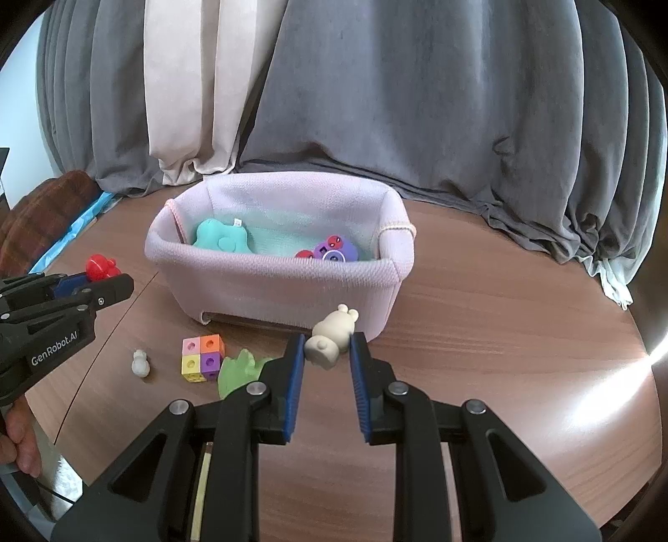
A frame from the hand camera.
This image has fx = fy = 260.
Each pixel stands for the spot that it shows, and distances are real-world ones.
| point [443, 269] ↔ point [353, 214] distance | 16.2 cm |
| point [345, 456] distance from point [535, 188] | 48.3 cm |
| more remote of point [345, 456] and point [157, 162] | point [157, 162] |
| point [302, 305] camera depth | 19.7 cm |
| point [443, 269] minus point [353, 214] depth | 7.0 cm |
